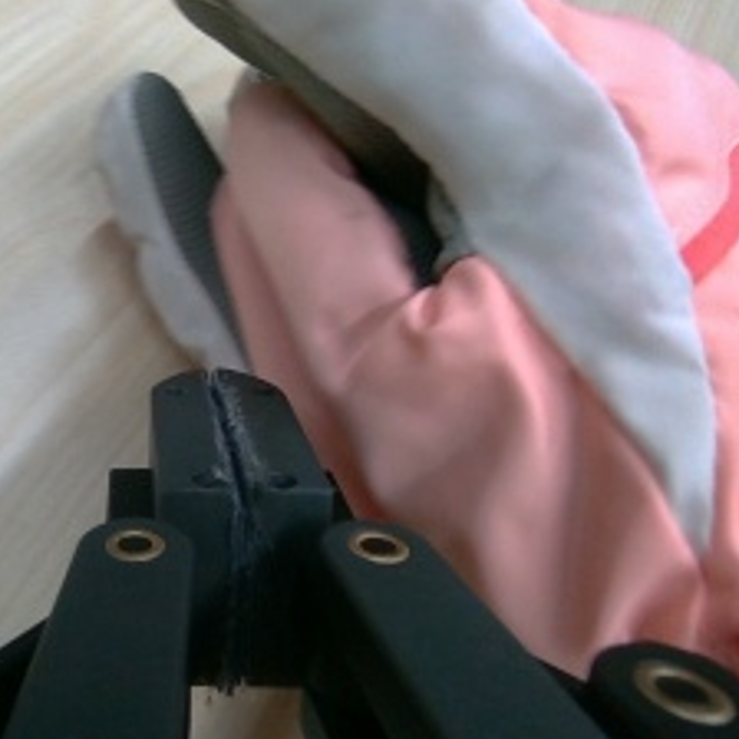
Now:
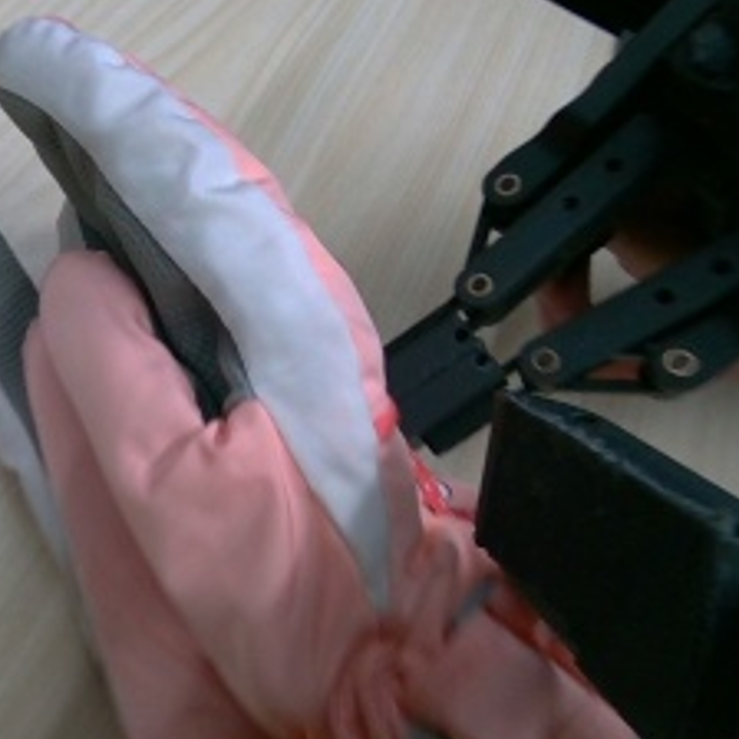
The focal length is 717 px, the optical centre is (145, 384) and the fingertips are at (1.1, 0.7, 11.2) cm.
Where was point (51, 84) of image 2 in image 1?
out of view
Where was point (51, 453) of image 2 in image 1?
[249, 328]
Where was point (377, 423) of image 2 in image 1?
[688, 250]
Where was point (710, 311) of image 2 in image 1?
out of view
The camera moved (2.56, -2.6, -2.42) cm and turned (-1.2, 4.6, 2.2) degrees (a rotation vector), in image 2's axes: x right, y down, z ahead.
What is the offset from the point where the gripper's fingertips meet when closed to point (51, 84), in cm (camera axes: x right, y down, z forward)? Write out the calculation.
Match in image 1: out of view, so can't triangulate
Estimated depth ≈ 13.0 cm
Right of the camera = (x − centre x) × depth ÷ focal length = (51 − 145) × 13.0 ÷ 717 = -1.7 cm
Down from the camera = (y − centre y) × depth ÷ focal length = (84 − 384) × 13.0 ÷ 717 = -5.4 cm
From the fingertips = (right, down, depth) − fingertips = (-1.7, -5.4, 13.0) − (1.1, 0.7, 11.2) = (-2.8, -6.1, 1.8) cm
Is that point where the fingertips would close? no
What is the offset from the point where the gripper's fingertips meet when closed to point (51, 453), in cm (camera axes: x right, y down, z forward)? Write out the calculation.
Match in image 1: (249, 328)
Lens distortion: small
Without the rotation = (249, 328) rotated by (1.2, -4.6, -2.2) degrees = (188, 311)
Parallax in y = 311 − 453 = -142 px
Pixels from centre = 311 − 384 = -73 px
Depth = (focal length × move down − pixels from centre × move ahead) ÷ parallax = (717 × (-2.6) − (-73) × (-2.42)) ÷ (-142) = (-1864.2 − 176.66) ÷ (-142) = -2040.86 ÷ (-142) = 14.4 cm
Right of the camera = (x − centre x) × depth ÷ focal length = (51 − 145) × 14.4 ÷ 717 = -1.9 cm
Down from the camera = (y − centre y) × depth ÷ focal length = (453 − 384) × 14.4 ÷ 717 = 1.4 cm
From the fingertips = (right, down, depth) − fingertips = (-1.9, 1.4, 14.4) − (1.1, 0.7, 11.2) = (-3.0, 0.7, 3.2) cm
Is that point where the fingertips would close? no
